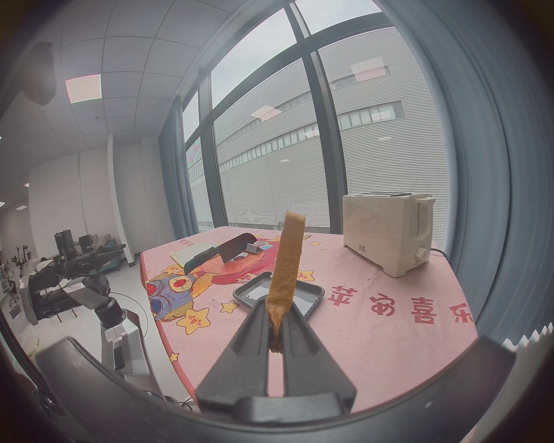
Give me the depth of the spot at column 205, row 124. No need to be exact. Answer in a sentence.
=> The depth at the spot at column 205, row 124 is 1574 mm.
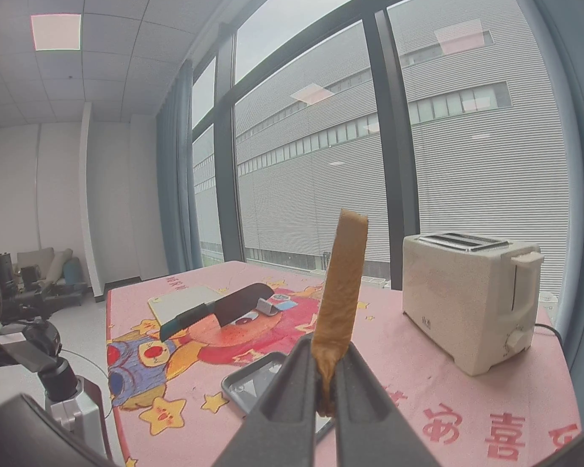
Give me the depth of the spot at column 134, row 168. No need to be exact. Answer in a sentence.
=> The depth at the spot at column 134, row 168 is 3129 mm.
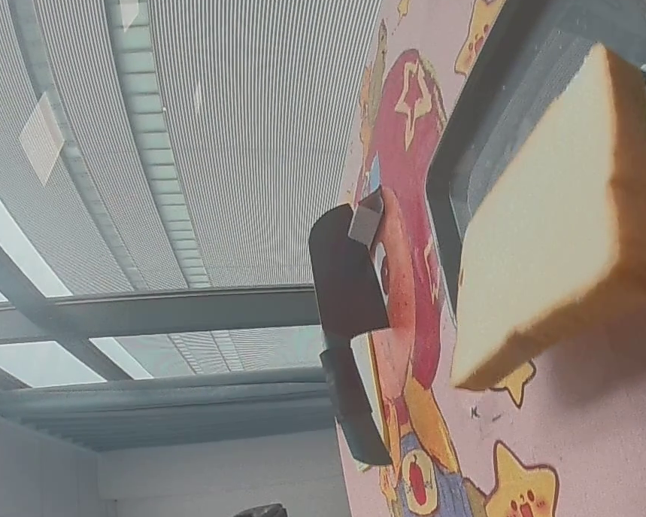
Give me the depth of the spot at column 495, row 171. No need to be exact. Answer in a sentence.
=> The depth at the spot at column 495, row 171 is 165 mm.
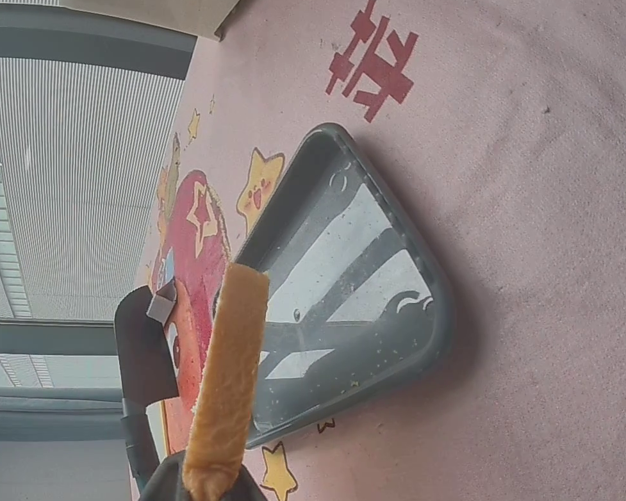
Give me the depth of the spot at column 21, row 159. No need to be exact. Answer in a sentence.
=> The depth at the spot at column 21, row 159 is 666 mm.
